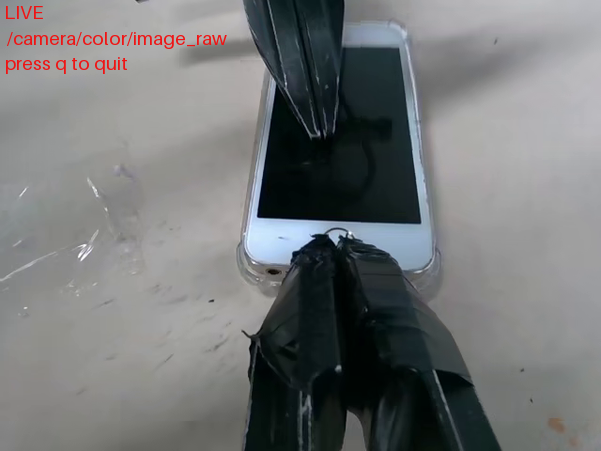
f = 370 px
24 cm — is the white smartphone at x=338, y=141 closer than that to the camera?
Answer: yes
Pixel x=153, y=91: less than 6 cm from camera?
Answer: no
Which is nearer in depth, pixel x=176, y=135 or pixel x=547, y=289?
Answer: pixel x=547, y=289
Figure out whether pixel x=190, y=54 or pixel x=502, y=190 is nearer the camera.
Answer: pixel x=502, y=190
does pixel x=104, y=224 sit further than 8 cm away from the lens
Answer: yes
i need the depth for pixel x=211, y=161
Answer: around 13.2 cm
